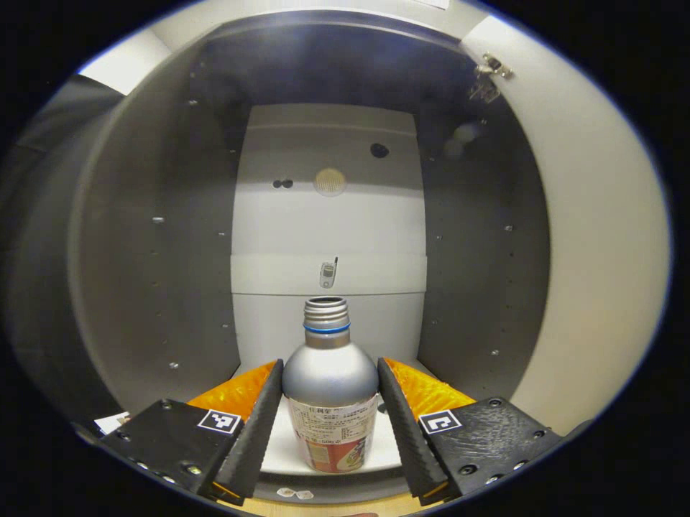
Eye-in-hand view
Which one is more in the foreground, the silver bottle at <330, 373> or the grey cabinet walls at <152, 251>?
silver bottle

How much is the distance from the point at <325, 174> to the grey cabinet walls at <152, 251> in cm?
31.7

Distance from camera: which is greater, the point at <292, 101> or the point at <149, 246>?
point at <292, 101>

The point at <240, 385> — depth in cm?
9.5

